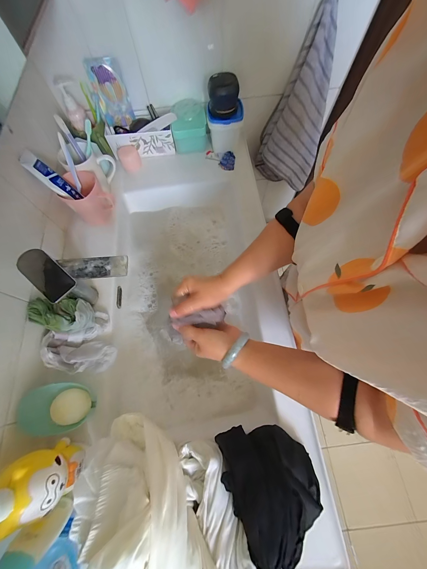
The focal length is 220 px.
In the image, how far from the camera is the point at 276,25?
1.624 ft

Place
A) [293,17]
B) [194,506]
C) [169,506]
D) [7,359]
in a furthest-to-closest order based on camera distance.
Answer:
[293,17]
[7,359]
[194,506]
[169,506]

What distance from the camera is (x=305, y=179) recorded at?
2.636ft

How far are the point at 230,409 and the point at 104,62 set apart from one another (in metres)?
0.83

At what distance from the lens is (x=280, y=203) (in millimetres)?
1054

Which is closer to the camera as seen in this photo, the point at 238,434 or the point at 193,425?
the point at 238,434

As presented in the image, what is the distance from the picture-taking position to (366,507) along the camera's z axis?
944mm

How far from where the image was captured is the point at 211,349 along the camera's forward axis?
358 millimetres

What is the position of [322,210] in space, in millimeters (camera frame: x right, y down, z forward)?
(136, -92, 270)

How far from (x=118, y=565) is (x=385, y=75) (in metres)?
0.54

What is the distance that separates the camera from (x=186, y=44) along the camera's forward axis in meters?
0.78

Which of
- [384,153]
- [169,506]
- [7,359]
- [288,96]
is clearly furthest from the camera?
[288,96]

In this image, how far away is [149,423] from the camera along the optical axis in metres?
0.38

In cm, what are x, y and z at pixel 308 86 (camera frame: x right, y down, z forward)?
(24.6, -51.5, 56.5)

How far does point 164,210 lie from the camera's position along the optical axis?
0.66m

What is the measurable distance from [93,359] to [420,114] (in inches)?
21.91

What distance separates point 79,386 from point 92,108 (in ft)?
2.29

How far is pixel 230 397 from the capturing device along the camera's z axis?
1.507 ft

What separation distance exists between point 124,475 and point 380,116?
1.672 ft

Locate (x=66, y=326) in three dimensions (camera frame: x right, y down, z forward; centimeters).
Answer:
(-28.3, 8.2, 42.0)

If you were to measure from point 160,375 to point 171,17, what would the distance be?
1056 mm

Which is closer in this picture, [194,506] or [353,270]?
[353,270]

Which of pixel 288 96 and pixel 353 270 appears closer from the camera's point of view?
pixel 353 270
